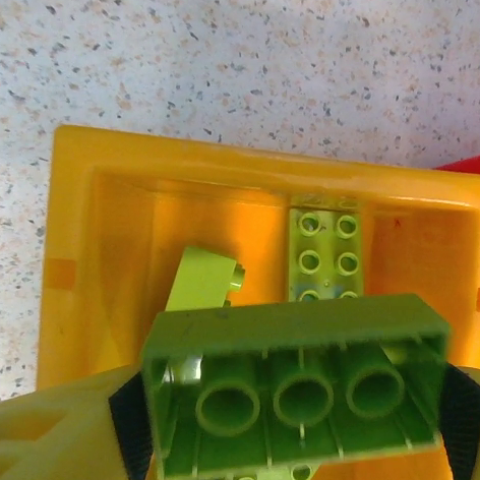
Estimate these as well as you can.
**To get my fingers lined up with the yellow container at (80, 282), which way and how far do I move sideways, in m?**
Maybe 0.05m left.

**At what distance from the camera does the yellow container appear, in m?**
Maybe 0.09m.

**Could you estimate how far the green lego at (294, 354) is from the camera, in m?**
Approximately 0.08m.

